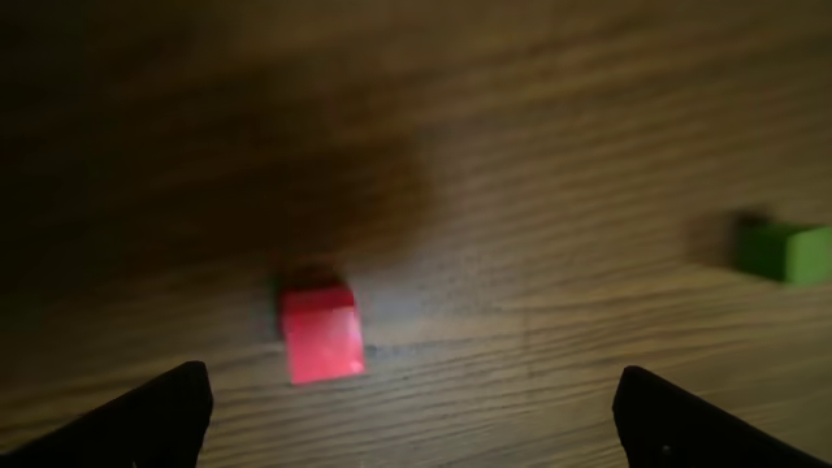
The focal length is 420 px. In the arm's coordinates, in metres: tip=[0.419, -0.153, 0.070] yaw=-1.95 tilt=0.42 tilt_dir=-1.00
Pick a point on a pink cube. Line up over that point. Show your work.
Pink cube: pixel (320, 339)
Spot straight below the gripper: (362, 296)
Gap right in the picture ≈ -0.018 m
Gap up in the picture ≈ -0.008 m
Picture right, in the arm's axes = (cos(yaw), sin(yaw)) = (cos(-1.95), sin(-1.95)) = (-0.370, -0.929)
Picture up, in the arm's axes = (-sin(yaw), cos(yaw)) = (0.929, -0.370)
Move = gap right · picture right + gap up · picture up = -0.018 · (-0.370, -0.929) + (-0.008) · (0.929, -0.370) = (-0.001, 0.020) m
Goal = tip + move = (0.419, -0.153) + (-0.001, 0.020) = (0.418, -0.133) m
Length of the move = √((-0.001)² + 0.020²) = 0.02002 m
Lined up already (within 0.02 m)? 0.02002 ≥ 0.02, so no
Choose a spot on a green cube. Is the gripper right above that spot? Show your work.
Green cube: pixel (784, 251)
Spot straight below the gripper: (362, 296)
Gap right in the picture ≈ 0.198 m
Gap up in the picture ≈ 0.021 m
Picture right, in the arm's axes = (cos(yaw), sin(yaw)) = (cos(-1.95), sin(-1.95)) = (-0.370, -0.929)
Picture up, in the arm's axes = (-sin(yaw), cos(yaw)) = (0.929, -0.370)
Move = gap right · picture right + gap up · picture up = 0.198 · (-0.370, -0.929) + 0.021 · (0.929, -0.370) = (-0.054, -0.192) m
Goal = tip + move = (0.419, -0.153) + (-0.054, -0.192) = (0.365, -0.345) m
Length of the move = √((-0.054)² + (-0.192)²) = 0.199 m
Lined up (within 0.02 m)? 0.199 ≥ 0.02, so no
